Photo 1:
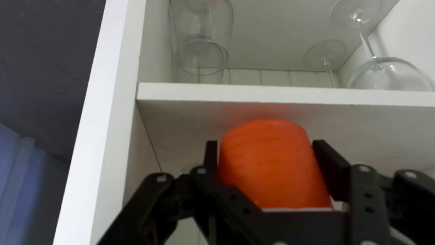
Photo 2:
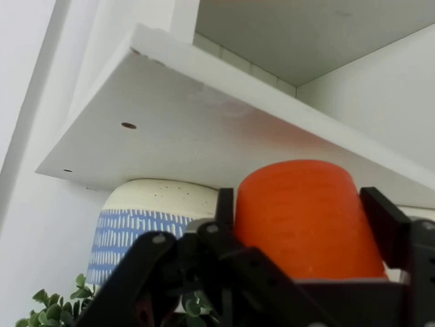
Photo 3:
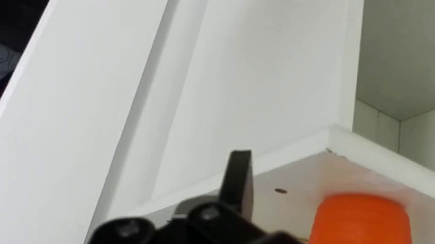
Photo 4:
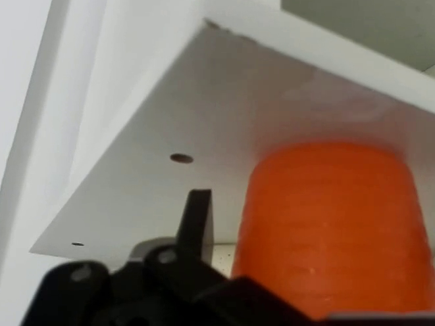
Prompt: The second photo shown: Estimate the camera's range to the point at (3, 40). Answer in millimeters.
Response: 398 mm

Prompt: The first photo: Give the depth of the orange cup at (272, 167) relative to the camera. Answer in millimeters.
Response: 129 mm

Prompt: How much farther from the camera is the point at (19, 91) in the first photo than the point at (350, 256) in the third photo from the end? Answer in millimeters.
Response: 2488 mm

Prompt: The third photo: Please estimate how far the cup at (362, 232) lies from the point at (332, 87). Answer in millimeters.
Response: 83 mm

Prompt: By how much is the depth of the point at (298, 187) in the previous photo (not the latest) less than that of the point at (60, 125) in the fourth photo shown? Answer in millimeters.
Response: 158 mm

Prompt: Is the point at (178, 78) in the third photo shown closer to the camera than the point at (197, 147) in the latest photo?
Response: no

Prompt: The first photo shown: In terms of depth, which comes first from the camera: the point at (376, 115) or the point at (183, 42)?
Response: the point at (376, 115)

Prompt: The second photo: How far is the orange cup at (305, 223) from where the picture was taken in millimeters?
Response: 130 mm

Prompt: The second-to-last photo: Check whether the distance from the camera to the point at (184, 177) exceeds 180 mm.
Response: yes

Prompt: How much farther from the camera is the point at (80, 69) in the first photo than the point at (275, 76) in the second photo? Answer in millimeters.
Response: 1698 mm

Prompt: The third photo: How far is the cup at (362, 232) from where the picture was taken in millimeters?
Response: 245 mm

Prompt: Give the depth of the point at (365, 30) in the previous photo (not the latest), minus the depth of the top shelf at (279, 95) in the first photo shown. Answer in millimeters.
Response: 366 mm

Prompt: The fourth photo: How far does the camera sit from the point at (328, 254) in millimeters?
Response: 135 mm

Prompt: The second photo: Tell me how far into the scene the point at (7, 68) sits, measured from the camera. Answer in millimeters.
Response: 394 mm

